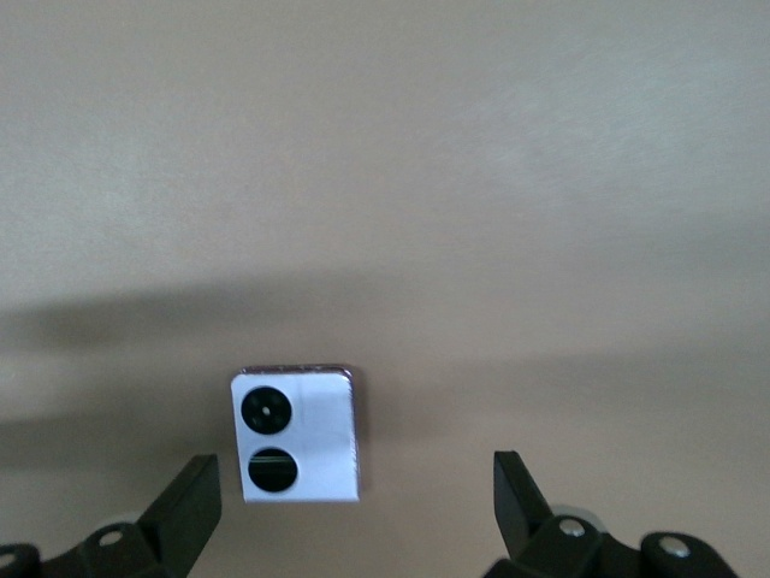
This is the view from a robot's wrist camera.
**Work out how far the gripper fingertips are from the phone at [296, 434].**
approx. 0.129 m

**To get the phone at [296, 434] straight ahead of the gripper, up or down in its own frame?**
down

